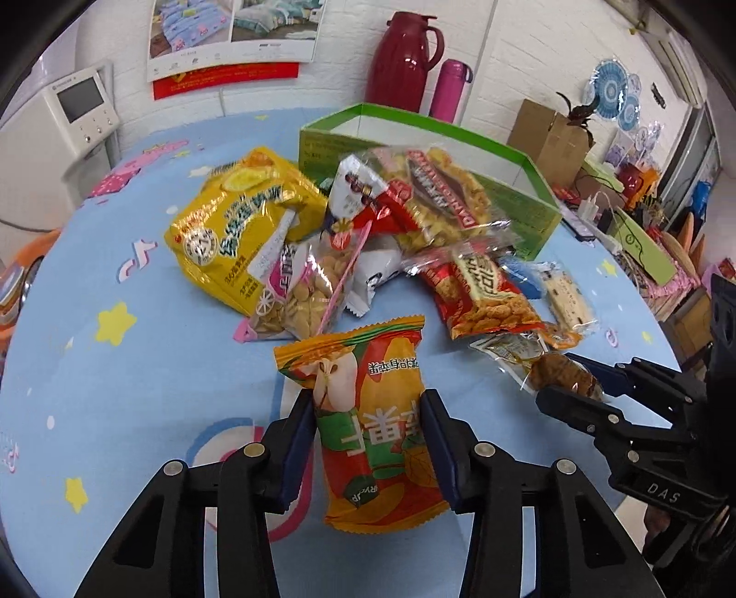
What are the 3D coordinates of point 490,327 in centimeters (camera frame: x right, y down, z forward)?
(7.6, 0.2, 16.7)

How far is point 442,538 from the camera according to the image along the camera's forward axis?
4.51 inches

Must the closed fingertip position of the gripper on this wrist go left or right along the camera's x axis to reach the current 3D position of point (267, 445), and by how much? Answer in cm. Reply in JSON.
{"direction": "left", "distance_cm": 3.2}

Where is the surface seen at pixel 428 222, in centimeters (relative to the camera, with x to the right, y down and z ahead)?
(3.7, -6.3, 16.6)

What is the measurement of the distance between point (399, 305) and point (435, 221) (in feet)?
0.212

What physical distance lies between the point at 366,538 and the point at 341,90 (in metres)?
0.795

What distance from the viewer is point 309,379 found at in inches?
4.20

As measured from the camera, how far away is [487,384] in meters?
0.174

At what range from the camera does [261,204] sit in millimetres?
158

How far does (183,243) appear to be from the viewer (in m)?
0.144

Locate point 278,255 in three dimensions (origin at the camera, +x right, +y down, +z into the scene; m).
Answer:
(-0.056, -0.042, 0.166)

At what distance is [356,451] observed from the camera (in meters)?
0.099

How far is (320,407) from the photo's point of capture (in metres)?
0.103

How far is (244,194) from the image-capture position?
15.5cm

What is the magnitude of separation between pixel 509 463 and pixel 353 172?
0.164m

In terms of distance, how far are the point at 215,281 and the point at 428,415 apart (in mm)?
143

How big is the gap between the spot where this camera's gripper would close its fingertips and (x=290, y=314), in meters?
0.059

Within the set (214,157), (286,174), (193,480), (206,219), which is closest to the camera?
(193,480)

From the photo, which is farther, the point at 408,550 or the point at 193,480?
the point at 408,550

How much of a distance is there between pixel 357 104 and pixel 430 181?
0.920 ft

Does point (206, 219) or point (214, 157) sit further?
point (214, 157)

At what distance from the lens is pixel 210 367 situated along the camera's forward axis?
15.1 centimetres

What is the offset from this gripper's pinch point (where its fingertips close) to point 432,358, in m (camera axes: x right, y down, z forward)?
(0.041, -0.012, 0.048)

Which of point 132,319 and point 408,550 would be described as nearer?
point 408,550

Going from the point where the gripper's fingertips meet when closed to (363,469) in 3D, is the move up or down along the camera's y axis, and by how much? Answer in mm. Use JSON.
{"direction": "down", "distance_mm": 20}

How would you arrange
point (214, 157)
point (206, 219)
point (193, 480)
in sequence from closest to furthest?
1. point (193, 480)
2. point (206, 219)
3. point (214, 157)
